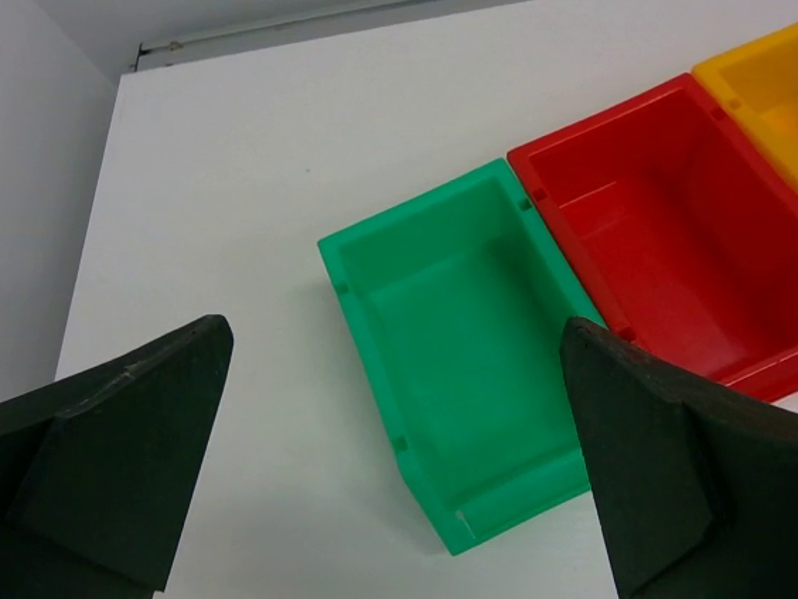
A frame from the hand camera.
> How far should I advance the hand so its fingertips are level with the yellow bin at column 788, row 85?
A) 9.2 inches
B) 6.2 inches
A
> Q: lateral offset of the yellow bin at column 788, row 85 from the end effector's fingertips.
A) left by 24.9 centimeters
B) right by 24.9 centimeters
B
